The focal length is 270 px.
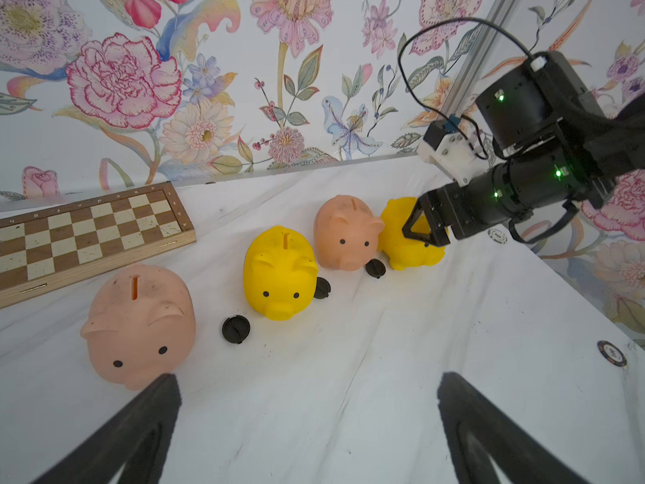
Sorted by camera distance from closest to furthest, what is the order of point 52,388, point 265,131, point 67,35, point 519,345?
point 52,388 → point 67,35 → point 519,345 → point 265,131

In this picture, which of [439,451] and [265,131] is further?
[265,131]

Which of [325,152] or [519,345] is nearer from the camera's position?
[519,345]

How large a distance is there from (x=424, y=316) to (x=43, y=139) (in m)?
0.651

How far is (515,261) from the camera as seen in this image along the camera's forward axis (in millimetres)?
577

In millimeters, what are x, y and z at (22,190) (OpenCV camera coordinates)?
(-500, -79, 426)

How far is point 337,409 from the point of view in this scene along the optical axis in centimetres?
32.7

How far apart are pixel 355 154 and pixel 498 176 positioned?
1.576ft

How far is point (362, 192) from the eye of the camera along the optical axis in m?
0.614

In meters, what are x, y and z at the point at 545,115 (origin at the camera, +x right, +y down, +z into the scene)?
(0.194, -0.104, 0.243)

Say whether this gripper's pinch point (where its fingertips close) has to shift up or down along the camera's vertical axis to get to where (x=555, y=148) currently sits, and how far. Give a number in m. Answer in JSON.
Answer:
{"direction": "up", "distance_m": 0.126}

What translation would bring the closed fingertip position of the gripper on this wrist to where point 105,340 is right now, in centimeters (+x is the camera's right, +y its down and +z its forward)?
(-18.6, 3.2, 13.4)

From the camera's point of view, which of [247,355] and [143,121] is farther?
[143,121]

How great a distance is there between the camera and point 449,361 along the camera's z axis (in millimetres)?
400

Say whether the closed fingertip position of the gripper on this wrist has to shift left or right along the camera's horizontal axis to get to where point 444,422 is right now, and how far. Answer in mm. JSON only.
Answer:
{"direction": "right", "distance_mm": 47}

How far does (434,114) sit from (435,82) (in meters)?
0.092

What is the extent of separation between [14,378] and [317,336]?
1.095 ft

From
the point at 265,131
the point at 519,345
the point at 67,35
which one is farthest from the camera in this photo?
the point at 265,131

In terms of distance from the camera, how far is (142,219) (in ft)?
1.314

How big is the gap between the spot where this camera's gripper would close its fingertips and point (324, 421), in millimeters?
264

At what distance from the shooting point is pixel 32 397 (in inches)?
10.53

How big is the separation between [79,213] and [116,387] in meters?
0.247

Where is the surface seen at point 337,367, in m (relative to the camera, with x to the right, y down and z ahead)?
(0.019, 0.153, 0.359)

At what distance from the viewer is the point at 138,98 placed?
424mm

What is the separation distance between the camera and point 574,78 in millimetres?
234

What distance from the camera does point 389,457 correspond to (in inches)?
12.21

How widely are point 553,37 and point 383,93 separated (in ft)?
1.108
